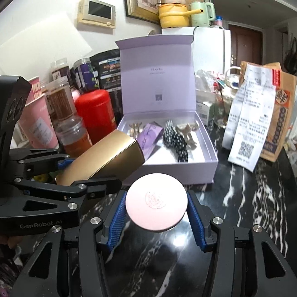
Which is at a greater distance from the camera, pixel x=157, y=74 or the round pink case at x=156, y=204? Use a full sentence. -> Checking pixel x=157, y=74 against the round pink case at x=156, y=204, the farther from the camera turns out to be pixel x=157, y=74.
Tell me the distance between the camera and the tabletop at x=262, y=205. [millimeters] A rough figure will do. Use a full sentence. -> From the viewpoint of this photo, the tabletop at x=262, y=205 is 193 mm away.
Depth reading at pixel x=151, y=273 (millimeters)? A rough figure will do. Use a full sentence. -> Seen from the camera, pixel x=151, y=273 lies at a depth of 145 mm.
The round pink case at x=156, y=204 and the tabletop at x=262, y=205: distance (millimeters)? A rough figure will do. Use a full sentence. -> The 3D distance between the round pink case at x=156, y=204 and the tabletop at x=262, y=205 comes to 249 mm.
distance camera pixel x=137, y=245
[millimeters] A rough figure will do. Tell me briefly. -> Measured from the camera, pixel x=137, y=245 is 185 mm away.
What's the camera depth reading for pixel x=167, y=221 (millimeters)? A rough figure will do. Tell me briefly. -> The range from the camera to pixel x=167, y=221 is 92 mm.
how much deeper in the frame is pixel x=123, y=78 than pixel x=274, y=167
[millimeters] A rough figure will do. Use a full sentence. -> Along the viewing axis, pixel x=123, y=78 lies beyond pixel x=274, y=167 by 139 mm.
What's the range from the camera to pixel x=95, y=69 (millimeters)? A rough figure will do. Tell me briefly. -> The range from the camera to pixel x=95, y=69 is 394 mm.
